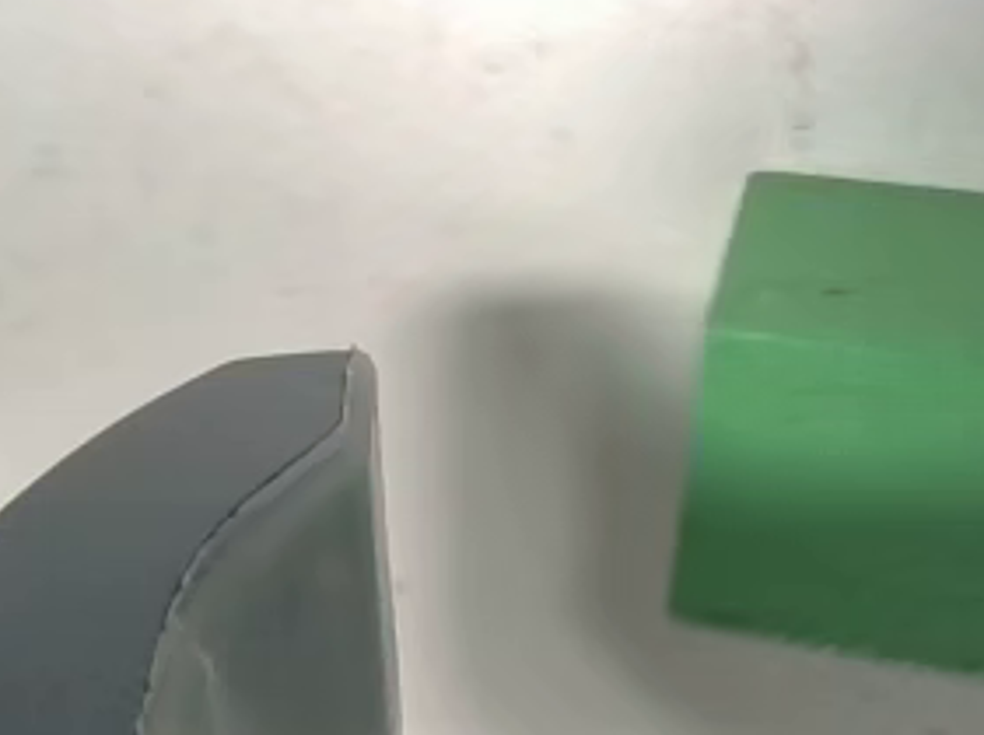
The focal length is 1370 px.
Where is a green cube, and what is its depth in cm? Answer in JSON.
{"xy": [912, 418], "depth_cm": 13.6}
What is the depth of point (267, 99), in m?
0.18
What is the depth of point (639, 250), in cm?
17.5
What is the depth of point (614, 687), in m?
0.22
